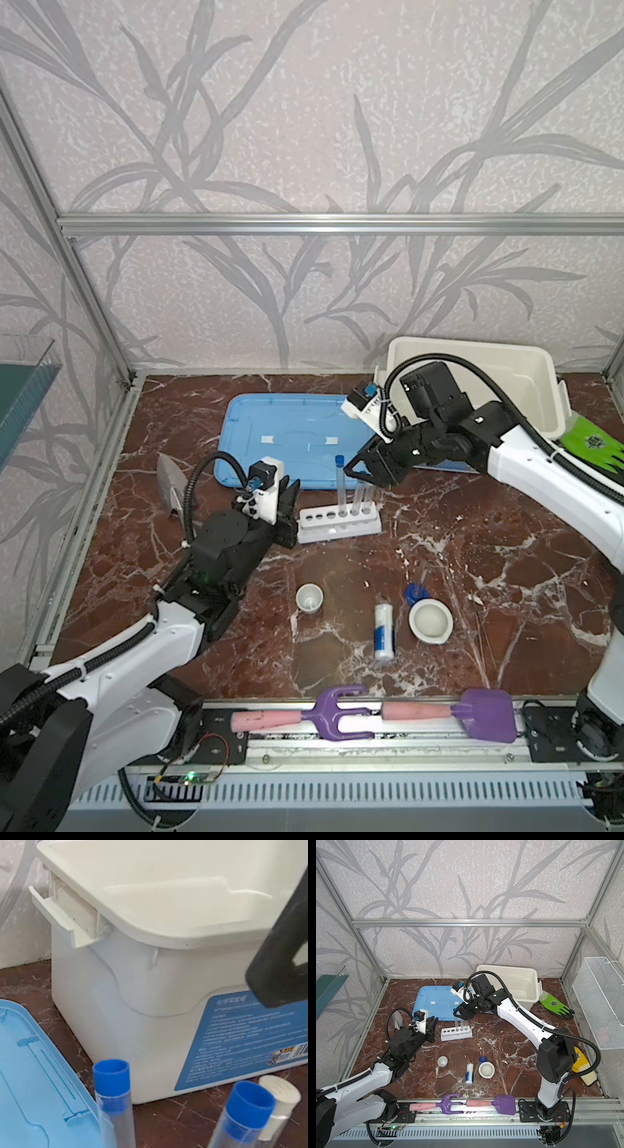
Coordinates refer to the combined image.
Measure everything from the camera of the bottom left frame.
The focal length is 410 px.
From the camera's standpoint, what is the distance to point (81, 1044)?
437 mm

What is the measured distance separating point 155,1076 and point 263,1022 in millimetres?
100

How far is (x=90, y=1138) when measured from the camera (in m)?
0.342

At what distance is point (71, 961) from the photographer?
416mm

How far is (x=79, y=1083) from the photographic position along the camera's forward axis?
1.230ft

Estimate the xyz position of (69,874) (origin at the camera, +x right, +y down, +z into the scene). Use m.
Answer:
(-0.072, -0.094, 0.350)

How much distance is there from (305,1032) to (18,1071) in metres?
0.268

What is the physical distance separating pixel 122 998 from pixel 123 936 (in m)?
0.047

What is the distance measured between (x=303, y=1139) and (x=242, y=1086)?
0.257 meters

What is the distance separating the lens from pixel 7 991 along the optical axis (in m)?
0.498

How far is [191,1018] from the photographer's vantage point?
0.348m

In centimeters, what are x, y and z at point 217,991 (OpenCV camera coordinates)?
(4.1, -0.1, 34.4)

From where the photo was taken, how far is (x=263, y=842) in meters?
0.586

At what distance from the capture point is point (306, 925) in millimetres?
159

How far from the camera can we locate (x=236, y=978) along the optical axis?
0.345 m

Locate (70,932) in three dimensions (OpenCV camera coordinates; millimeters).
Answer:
(-64, -43, 314)
